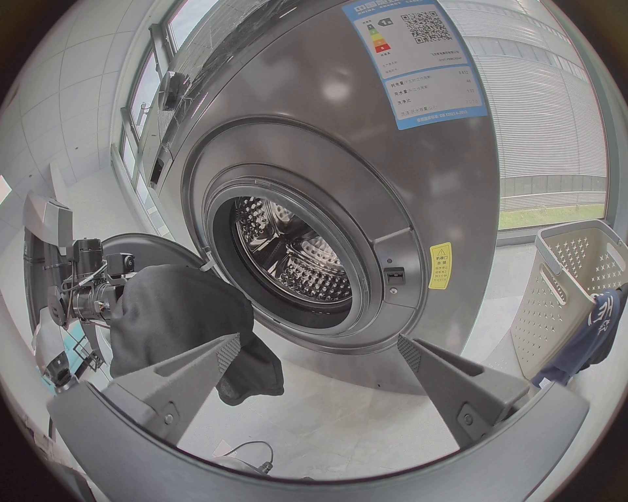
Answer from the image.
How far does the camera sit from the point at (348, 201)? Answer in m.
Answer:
about 0.150 m
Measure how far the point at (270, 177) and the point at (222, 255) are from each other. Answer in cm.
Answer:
about 23.8 cm
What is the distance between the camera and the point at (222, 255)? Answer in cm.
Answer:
about 33.6 cm
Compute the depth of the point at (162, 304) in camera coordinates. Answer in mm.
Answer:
about 141 mm
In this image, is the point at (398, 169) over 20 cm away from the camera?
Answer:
nope
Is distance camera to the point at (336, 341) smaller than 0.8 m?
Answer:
yep
